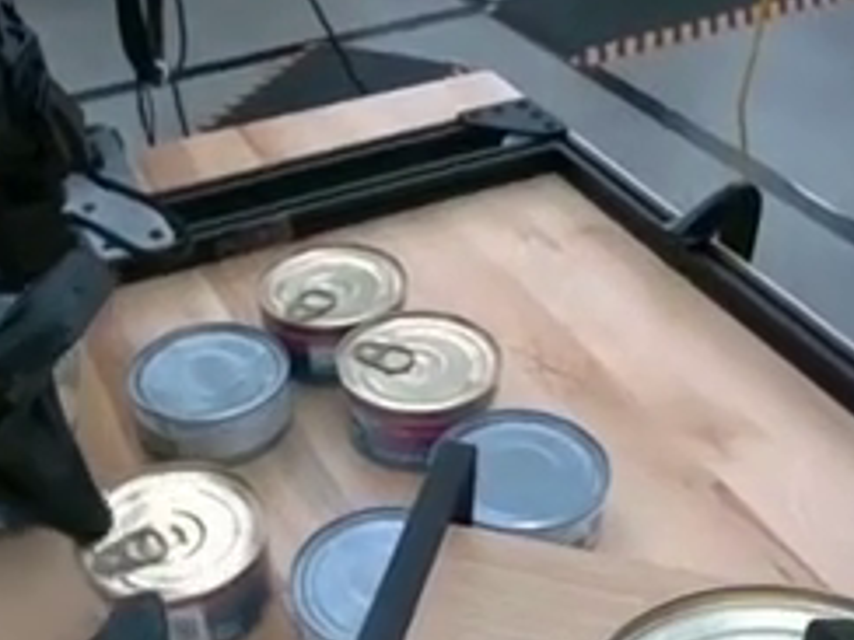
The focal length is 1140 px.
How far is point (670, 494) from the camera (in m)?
0.571
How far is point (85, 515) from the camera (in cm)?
49.6
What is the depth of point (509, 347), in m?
0.665
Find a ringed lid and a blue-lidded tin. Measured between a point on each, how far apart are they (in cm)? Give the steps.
Ringed lid: pixel (337, 285), depth: about 64.2 cm
Blue-lidded tin: pixel (215, 389), depth: about 59.3 cm
Gap in the image plane: about 8.7 cm
Depth gap = 64.2 - 59.3 = 4.9 cm
Straight-line distance = sqrt(gap in the image plane^2 + depth gap^2) = sqrt(8.7^2 + 4.9^2) = 10.0 cm
